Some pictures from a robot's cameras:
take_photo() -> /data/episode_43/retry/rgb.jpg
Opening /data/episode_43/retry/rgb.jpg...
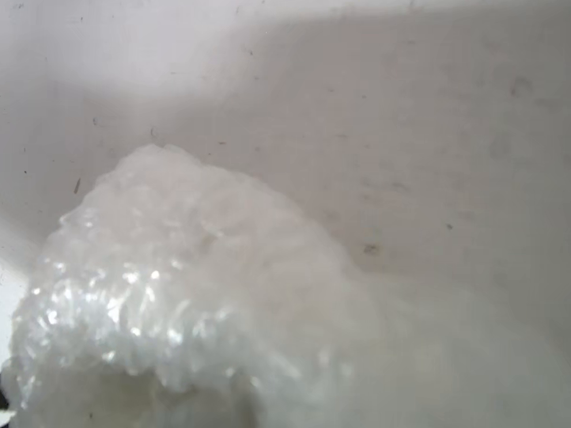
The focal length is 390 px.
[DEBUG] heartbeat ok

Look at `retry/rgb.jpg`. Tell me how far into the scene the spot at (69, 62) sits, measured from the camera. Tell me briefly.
Maybe 6 in.
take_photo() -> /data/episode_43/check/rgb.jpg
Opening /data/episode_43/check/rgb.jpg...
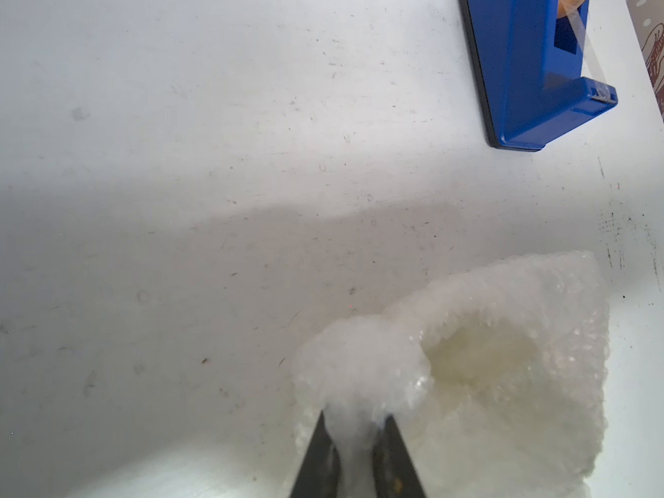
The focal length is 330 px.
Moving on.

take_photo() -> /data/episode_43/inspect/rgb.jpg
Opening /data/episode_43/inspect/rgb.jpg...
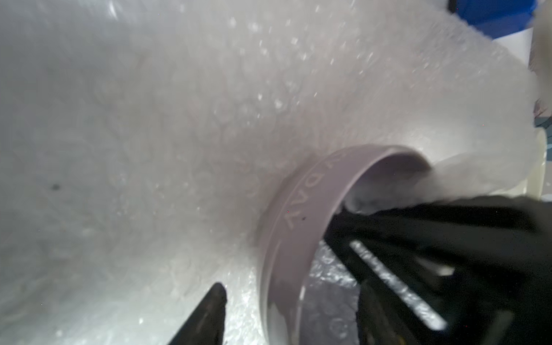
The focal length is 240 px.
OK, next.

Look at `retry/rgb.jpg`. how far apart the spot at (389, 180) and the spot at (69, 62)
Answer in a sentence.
It's about 6 in.
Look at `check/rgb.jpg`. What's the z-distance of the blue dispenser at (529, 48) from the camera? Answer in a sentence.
I'd say 8 in.
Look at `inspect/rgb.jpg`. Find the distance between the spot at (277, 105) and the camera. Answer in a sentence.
The spot at (277, 105) sits about 5 in away.
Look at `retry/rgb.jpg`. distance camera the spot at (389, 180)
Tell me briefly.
4 in from the camera.
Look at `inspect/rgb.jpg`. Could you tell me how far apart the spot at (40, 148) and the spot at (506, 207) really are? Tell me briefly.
Just about 7 in.
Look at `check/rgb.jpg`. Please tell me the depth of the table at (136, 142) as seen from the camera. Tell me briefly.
Looks like 5 in.
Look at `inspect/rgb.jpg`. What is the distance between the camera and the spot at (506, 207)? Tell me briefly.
4 in from the camera.
